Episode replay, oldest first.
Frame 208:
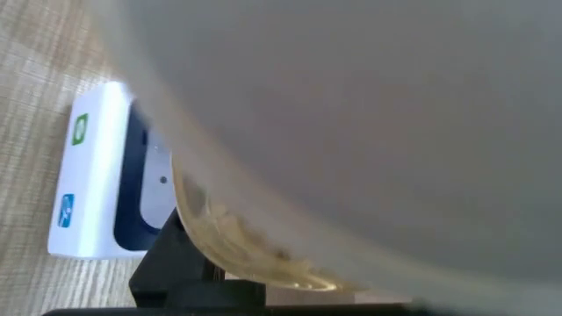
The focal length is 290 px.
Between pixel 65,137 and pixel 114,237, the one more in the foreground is pixel 114,237.
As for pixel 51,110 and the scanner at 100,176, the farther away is pixel 51,110.
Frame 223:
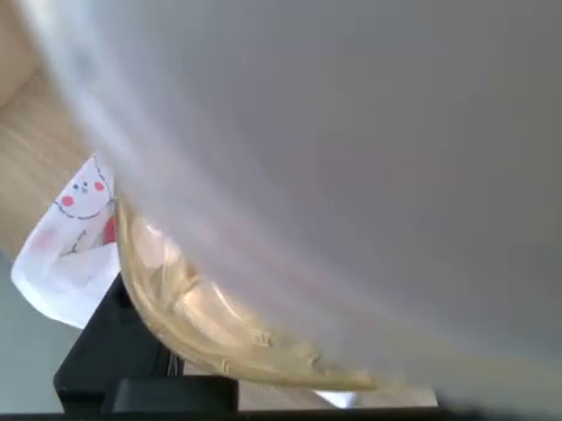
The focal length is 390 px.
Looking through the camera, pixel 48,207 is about 51.0 cm away.
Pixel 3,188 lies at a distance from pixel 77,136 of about 13.1 cm.
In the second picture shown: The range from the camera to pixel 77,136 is 55.7 cm.
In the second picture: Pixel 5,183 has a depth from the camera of 55.0 cm.
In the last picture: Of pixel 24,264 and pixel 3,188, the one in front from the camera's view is pixel 24,264.
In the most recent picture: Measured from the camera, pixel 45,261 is 37.7 cm away.
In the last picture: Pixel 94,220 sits 41.1 cm from the camera.
